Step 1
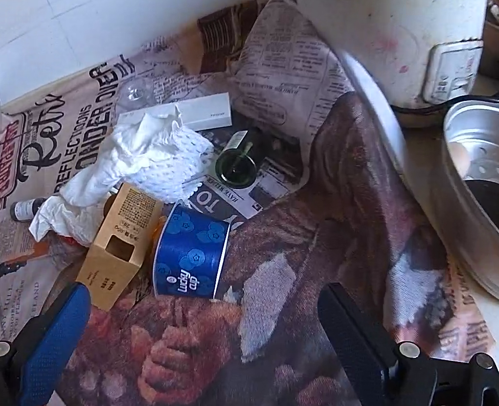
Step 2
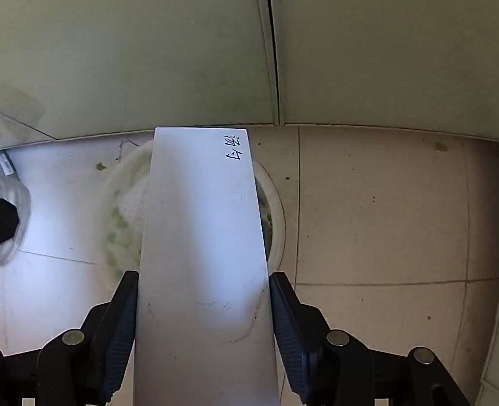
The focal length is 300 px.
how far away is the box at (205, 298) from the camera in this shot About 10.3 centimeters.
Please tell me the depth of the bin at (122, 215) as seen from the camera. About 41.4 centimeters.
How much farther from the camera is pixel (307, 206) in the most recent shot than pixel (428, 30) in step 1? 16.5 centimeters.
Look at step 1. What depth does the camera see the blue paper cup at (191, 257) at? About 19.4 centimeters.
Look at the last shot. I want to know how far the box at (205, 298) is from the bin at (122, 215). About 35.4 centimeters.
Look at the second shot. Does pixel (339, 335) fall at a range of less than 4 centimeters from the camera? Nope.
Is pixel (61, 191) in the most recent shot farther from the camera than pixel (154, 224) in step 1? Yep.
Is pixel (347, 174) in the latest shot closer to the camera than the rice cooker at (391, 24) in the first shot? Nope.
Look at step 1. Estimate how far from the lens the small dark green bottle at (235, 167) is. About 27.0 centimeters.
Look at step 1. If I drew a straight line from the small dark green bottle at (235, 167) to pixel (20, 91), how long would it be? About 54.1 centimeters.
